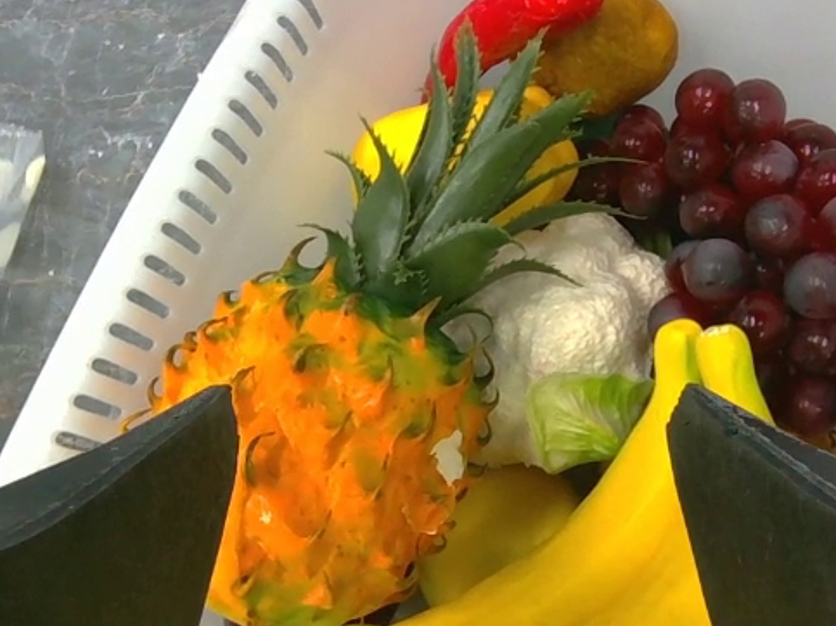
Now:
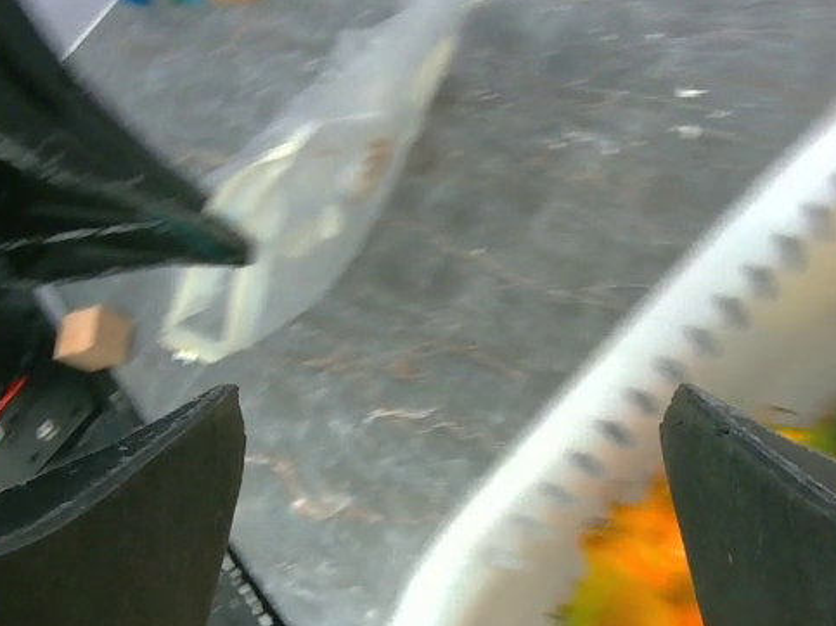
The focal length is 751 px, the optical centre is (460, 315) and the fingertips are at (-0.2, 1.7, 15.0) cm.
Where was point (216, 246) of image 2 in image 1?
out of view
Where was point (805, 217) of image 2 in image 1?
[234, 112]
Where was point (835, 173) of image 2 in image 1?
[244, 70]
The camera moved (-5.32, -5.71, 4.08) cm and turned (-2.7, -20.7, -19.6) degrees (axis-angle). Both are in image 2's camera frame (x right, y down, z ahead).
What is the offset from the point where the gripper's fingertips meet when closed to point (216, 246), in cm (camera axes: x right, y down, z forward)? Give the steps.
Match in image 1: out of view, so can't triangulate
Depth: about 26.2 cm
Right of the camera = (x - centre x) * depth / focal length = (216 - 460) * 26.2 / 751 = -8.5 cm
Down from the camera = (y - centre y) * depth / focal length = (246 - 315) * 26.2 / 751 = -2.4 cm
From the fingertips = (right, down, depth) - fingertips = (-8.5, -2.4, 26.2) - (-0.2, 1.7, 15.0) = (-8.3, -4.1, 11.2) cm
Between the fingers? no
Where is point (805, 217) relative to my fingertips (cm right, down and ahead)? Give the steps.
Match in image 1: (234, 112)
Lens distortion: small
With the camera's turn undone = (234, 112) rotated by (2.7, 20.7, 19.6) degrees = (591, 61)
Parallax in x = 591 - 805 = -214 px
Pixels from centre = 591 - 460 = 131 px
Depth = (focal length * move right - pixels from centre * move ahead) / parallax = (751 * (-5.32) - 131 * 4.08) / (-214) = (-3995.32 - 534.48) / (-214) = -4529.8 / (-214) = 21.2 cm
Right of the camera = (x - centre x) * depth / focal length = (805 - 460) * 21.2 / 751 = 9.7 cm
Down from the camera = (y - centre y) * depth / focal length = (217 - 315) * 21.2 / 751 = -2.8 cm
From the fingertips = (right, down, depth) - fingertips = (9.7, -2.8, 21.2) - (-0.2, 1.7, 15.0) = (9.9, -4.5, 6.2) cm
Between the fingers? no
